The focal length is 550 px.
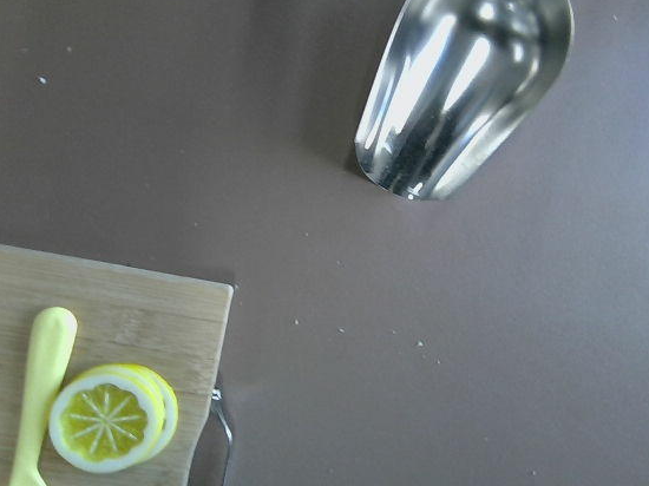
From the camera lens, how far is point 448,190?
32.8cm

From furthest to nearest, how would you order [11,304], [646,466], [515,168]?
[646,466], [515,168], [11,304]

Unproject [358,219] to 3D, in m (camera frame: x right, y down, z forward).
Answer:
(0.021, -0.014, 0.342)

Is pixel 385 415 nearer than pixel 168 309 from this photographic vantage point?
No

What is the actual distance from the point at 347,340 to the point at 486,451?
12.2 cm

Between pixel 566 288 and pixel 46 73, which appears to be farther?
pixel 566 288

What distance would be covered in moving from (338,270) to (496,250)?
0.104 meters

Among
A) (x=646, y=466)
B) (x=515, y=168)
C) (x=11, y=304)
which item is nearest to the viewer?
(x=11, y=304)

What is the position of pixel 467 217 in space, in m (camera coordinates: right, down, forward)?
(0.092, -0.016, 0.349)

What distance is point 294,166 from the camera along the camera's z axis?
0.335 meters

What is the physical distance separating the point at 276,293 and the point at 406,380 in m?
0.102

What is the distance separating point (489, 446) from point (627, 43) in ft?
0.923

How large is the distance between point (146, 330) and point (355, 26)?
0.723 ft

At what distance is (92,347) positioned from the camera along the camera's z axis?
0.315 m

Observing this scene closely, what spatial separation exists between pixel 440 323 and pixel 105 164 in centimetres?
22.9

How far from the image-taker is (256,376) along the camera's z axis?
0.344 meters

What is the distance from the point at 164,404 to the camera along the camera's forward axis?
0.318 metres

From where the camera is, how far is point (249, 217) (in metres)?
0.335

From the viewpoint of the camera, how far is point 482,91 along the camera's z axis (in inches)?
12.44

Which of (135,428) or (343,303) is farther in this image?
(343,303)

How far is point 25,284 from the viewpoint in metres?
0.309

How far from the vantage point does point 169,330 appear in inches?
12.57

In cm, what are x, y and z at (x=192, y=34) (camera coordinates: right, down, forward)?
(-7.8, -12.3, 32.2)
